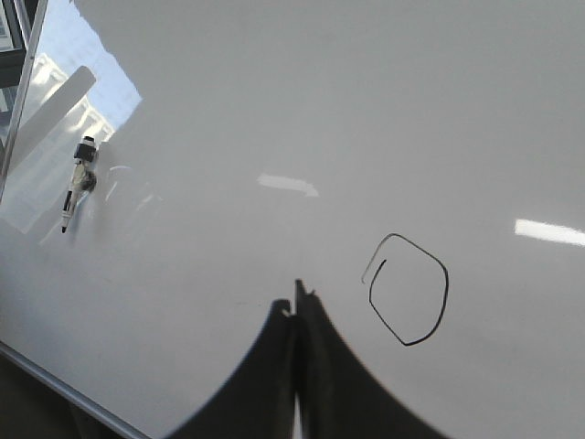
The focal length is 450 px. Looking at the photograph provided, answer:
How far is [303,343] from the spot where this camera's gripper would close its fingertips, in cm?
2.8

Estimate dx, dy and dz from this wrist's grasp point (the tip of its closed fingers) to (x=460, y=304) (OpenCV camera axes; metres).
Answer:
(0.145, 0.051, 0.277)

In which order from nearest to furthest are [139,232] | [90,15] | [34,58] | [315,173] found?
[315,173]
[139,232]
[90,15]
[34,58]

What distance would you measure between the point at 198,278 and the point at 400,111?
11.68 inches

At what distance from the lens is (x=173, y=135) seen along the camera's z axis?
22.73 inches

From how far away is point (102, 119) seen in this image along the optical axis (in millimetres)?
642

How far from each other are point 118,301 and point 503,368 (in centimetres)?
45.9

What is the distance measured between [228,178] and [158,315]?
194 mm

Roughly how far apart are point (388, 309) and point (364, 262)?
4.9cm

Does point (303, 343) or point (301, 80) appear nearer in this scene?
point (303, 343)

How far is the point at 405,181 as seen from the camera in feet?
1.412

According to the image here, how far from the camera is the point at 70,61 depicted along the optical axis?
27.14 inches

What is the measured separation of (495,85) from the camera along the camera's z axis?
40.2 centimetres

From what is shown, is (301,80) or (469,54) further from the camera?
(301,80)

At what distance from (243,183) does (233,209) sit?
1.30 inches

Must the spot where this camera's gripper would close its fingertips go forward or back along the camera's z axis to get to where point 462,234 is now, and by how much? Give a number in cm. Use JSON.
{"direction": "forward", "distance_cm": 28.3}

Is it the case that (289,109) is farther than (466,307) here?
Yes

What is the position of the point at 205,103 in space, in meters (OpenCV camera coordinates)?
(-0.104, -0.130, 0.557)

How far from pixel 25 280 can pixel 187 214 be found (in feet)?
1.087

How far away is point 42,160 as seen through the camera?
0.699m

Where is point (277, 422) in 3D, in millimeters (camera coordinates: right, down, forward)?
(-2, 31, 65)

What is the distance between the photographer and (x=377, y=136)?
44.9 cm

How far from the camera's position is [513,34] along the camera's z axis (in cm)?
39.9

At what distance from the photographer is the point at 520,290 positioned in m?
0.372

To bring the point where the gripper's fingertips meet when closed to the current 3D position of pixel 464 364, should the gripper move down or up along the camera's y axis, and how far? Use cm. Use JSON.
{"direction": "down", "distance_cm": 10.0}

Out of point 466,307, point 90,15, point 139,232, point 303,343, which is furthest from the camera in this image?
point 90,15

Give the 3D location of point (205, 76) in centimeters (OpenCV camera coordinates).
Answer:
(-10.5, -16.5, 56.2)
